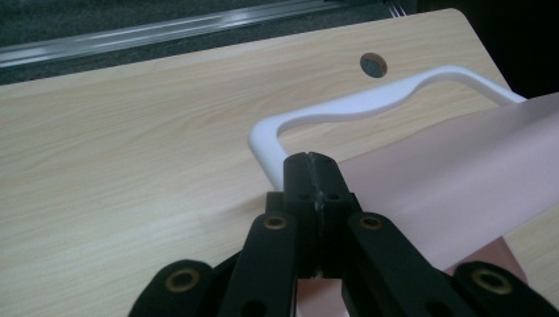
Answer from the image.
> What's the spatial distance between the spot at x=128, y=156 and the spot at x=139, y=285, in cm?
About 15.3 centimetres, straight-line.
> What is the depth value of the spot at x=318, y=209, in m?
Somewhere near 0.083 metres.
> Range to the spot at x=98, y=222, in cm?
32.7 centimetres from the camera.
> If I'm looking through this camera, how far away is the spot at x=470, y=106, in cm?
The depth is 48.7 centimetres.
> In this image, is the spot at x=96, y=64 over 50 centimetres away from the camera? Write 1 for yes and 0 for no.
1
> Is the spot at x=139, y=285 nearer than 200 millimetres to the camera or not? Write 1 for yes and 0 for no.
0
